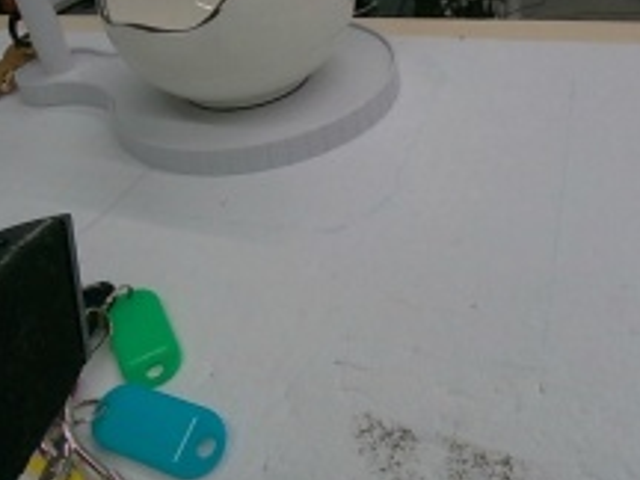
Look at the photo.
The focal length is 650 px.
<question>Tell me the distance from the viewpoint to pixel <345, 342>.</question>
<answer>8.9 inches</answer>
<question>Is pixel <318, 102> nearer the camera than pixel <416, 339>, or is it the reverse?</question>
<answer>pixel <416, 339></answer>
<question>Camera distance of pixel <78, 75>?</question>
<answer>16.0 inches</answer>
<question>For my depth test, please say which of pixel <558, 63> and pixel <167, 336> is the farther object.</question>
<answer>pixel <558, 63></answer>
<question>Please compute the straight-line distance between pixel <558, 63> and pixel <78, 75>.</question>
<answer>11.5 inches</answer>
<question>Camera-to-pixel <505, 143> range?</question>
<answer>12.1 inches</answer>
